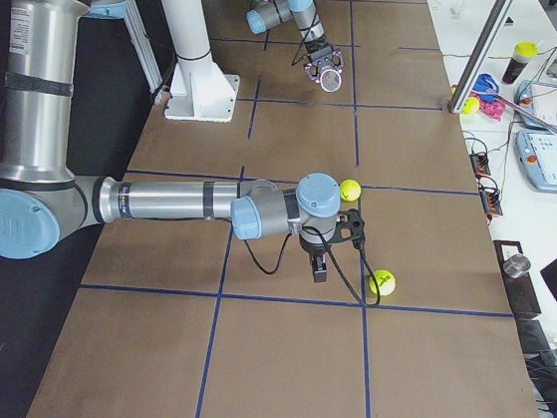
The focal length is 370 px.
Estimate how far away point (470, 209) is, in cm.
118.2
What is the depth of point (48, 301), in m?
1.054
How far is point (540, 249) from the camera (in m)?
1.216
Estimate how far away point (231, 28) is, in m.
1.772
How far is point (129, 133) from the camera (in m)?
1.480
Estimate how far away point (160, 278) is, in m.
1.051
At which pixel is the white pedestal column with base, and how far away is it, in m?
(199, 91), 1.372 m
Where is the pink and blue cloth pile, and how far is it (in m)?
(486, 88), 1.641 m
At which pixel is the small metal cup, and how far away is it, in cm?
(515, 266), 107.6 cm
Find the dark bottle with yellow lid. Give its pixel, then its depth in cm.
(523, 51), 156.2 cm
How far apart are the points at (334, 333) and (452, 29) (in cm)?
175.0
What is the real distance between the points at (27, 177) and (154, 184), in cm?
22.6
